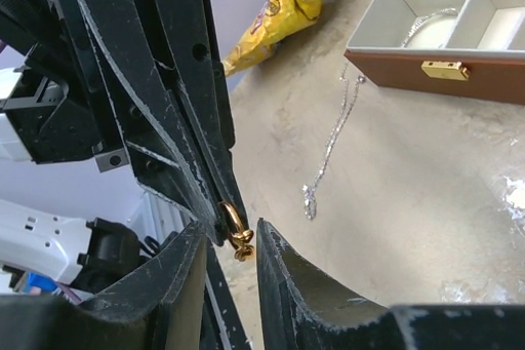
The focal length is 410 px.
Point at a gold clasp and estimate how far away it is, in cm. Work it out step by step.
Pixel: (241, 235)
Endpoints: (235, 210), (247, 260)
Apparent span = √((247 − 235)² + (260 − 210)²) = 51 px
Actual span ≈ 1.9 cm
Depth = focal length × actual span / apparent span = 410 × 1.9 / 51 = 15.3 cm
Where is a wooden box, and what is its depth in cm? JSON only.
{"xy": [487, 50], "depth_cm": 26.5}
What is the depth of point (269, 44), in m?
0.547
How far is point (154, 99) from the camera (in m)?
0.166
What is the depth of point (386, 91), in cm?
41.2
